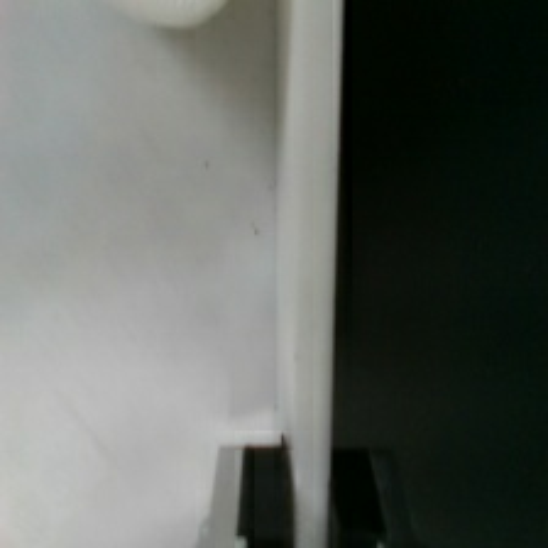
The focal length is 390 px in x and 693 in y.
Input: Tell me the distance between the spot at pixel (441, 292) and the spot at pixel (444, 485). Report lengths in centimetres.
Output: about 4.2 cm
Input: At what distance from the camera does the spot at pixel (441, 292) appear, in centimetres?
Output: about 12.8 cm
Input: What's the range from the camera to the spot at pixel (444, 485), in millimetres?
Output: about 141 mm
